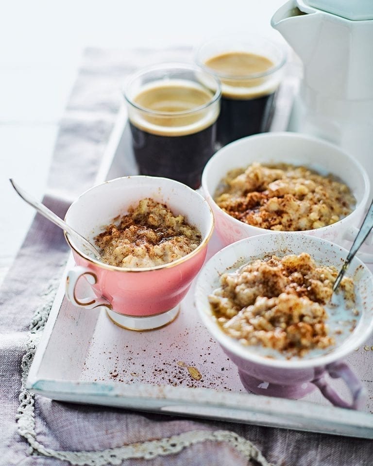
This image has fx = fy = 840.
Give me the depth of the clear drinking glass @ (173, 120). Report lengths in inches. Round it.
24 in.

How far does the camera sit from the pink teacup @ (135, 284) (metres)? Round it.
0.49 m.

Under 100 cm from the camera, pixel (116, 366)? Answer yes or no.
Yes.

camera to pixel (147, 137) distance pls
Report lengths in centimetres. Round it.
63 cm.

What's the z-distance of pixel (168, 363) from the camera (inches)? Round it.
21 in.

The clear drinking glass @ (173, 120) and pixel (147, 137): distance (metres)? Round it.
0.02 m.

